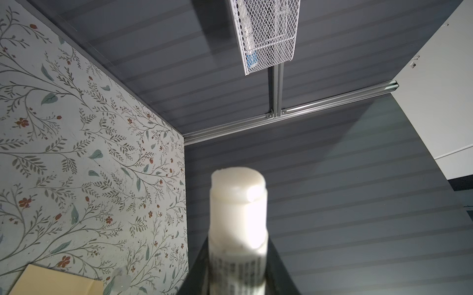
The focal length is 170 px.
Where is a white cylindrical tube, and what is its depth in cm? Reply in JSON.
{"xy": [239, 193], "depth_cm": 6.4}
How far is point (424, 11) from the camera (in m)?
0.436
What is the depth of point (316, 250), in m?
0.567
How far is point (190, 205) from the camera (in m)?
0.723
